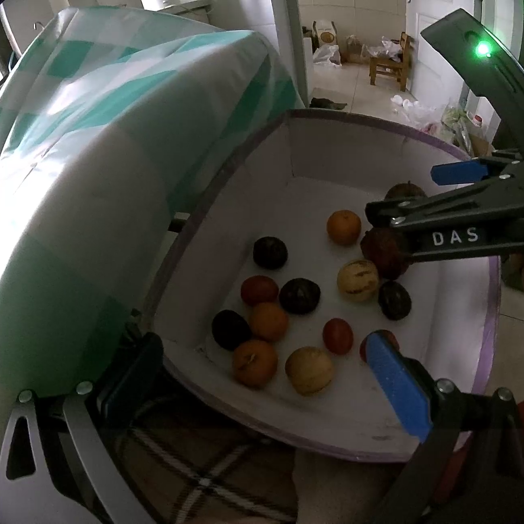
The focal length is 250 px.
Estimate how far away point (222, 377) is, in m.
0.207
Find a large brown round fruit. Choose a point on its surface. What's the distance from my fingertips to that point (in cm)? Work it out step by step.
Where the fingertips would meet: at (265, 330), depth ≈ 13.1 cm
Large brown round fruit: at (254, 357), depth ≈ 22.0 cm
Ahead = object depth − fingertip depth = 22.0 − 13.1 = 8.9 cm
Right of the fingertips ≈ -1.1 cm
Down from the fingertips ≈ 5.1 cm
Straight-line distance = √(ahead² + right² + down²) = √(8.9² + (-1.1)² + 5.1²) = 10.3 cm
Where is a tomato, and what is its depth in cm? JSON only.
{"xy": [337, 331], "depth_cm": 23.4}
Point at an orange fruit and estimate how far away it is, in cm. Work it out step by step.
Position in the image: (267, 321)
Edges: (250, 314), (287, 328)
Size in the image = √((287 − 250)² + (328 − 314)²) = 40 px
Real size ≈ 3.9 cm
Distance = focal length × real size / size in the image = 250 × 3.9 / 40 = 24.4 cm
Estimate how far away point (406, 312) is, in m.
0.230
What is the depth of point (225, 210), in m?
0.247
